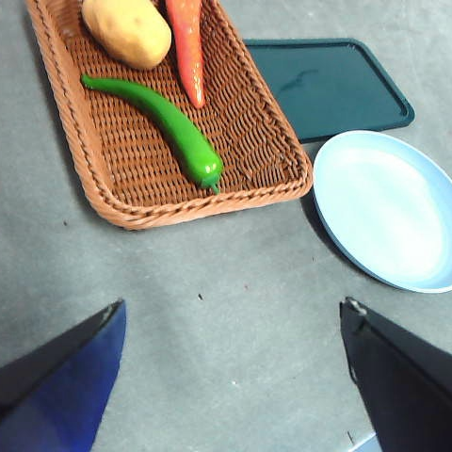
Align with the yellow-brown potato: left or right?
left

Align with the brown wicker basket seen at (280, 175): left or right?
right

Align with the pepper: left or right?
left

Align with the red-orange pointed vegetable: left or right?
left

